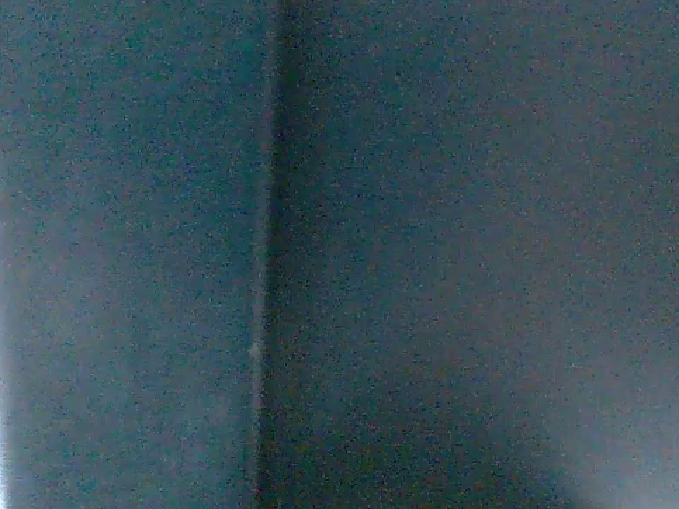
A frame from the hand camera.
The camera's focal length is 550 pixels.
the spot at (267, 482) depth estimate: 4 centimeters.
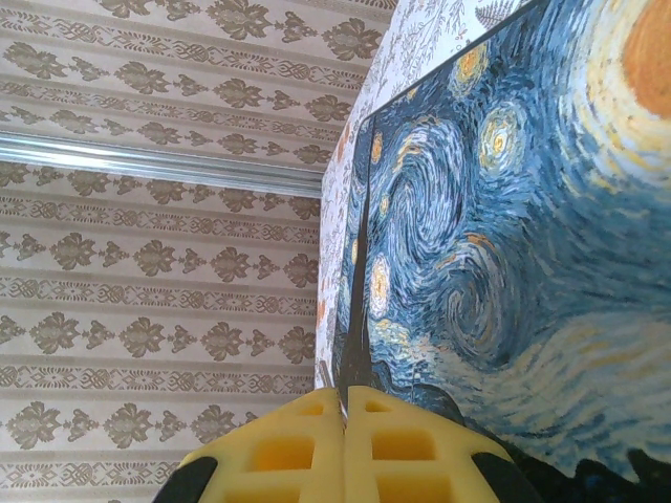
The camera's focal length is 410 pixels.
the spot at (399, 73) depth estimate: 38 centimeters.
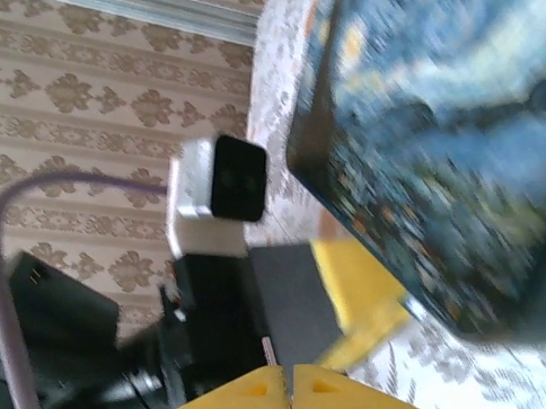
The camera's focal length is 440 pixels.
the spot at (168, 59) depth estimate: 80 centimeters.
